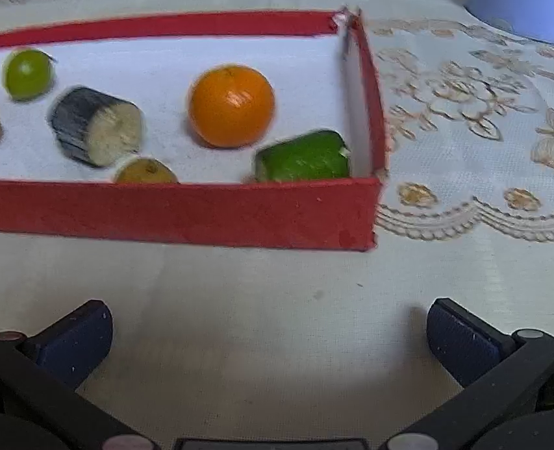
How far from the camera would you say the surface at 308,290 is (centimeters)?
17.0 cm
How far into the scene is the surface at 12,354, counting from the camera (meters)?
0.079 m
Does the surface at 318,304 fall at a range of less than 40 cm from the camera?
Yes
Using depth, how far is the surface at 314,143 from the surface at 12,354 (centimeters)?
13.1 cm
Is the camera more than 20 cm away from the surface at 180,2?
Yes
